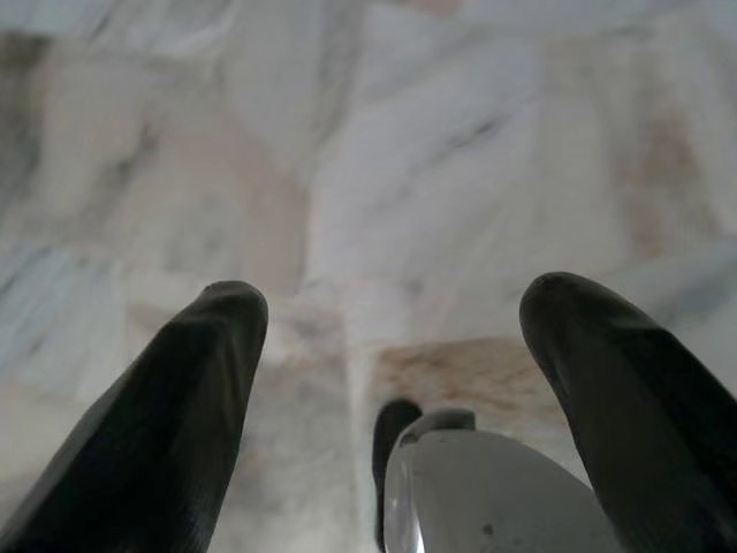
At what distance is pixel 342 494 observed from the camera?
24.25 inches

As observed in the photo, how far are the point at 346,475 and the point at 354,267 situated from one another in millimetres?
275

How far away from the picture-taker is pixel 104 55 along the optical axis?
83.3cm

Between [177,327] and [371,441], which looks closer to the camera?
[177,327]

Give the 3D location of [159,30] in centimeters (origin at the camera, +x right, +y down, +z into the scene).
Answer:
(-37.6, -43.8, 81.5)

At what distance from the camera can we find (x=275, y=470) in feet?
2.046

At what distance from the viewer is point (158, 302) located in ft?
2.161

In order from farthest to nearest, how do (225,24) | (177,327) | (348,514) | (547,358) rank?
(225,24) > (348,514) > (547,358) > (177,327)

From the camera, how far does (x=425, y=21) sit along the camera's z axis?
0.762 metres

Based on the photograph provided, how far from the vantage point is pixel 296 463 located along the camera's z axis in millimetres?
623

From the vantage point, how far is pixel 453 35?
2.527ft

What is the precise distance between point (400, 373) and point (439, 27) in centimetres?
56.4

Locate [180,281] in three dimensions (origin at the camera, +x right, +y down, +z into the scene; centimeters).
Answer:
(-27.4, 0.3, 66.3)

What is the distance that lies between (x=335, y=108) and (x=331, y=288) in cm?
26.8

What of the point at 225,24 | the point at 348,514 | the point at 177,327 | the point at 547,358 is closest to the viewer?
the point at 177,327

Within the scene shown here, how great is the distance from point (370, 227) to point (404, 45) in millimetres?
314

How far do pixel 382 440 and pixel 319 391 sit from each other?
10.6 centimetres

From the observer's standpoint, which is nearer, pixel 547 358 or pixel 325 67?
pixel 547 358

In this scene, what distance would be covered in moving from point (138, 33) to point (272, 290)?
559mm

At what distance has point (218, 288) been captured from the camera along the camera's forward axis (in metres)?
0.093

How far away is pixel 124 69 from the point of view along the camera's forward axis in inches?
32.41

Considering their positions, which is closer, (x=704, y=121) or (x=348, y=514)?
(x=348, y=514)

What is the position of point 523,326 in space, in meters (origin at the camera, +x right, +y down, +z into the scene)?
(0.033, 0.011, 0.105)
